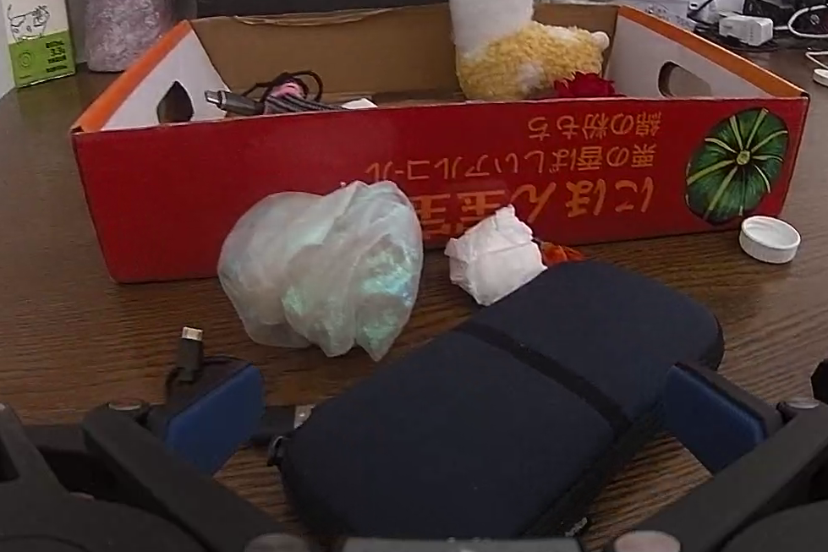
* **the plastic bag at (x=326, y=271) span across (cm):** 6.5
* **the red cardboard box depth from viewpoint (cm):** 26.7
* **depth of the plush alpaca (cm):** 40.5
